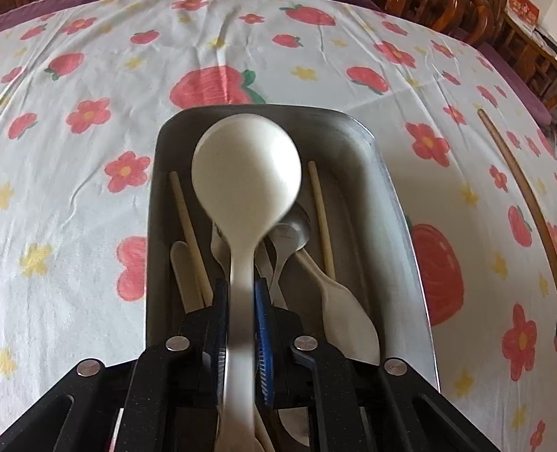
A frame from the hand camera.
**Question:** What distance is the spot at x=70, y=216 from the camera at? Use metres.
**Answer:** 0.157 m.

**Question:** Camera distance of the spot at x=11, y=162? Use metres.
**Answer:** 0.163 m.

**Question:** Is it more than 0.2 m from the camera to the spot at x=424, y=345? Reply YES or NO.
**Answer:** NO.

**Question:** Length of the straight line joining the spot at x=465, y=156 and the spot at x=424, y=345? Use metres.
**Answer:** 0.237 m.

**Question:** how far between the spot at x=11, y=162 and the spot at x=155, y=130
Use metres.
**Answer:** 0.137 m.

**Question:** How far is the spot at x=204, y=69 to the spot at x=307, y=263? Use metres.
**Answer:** 0.207 m.

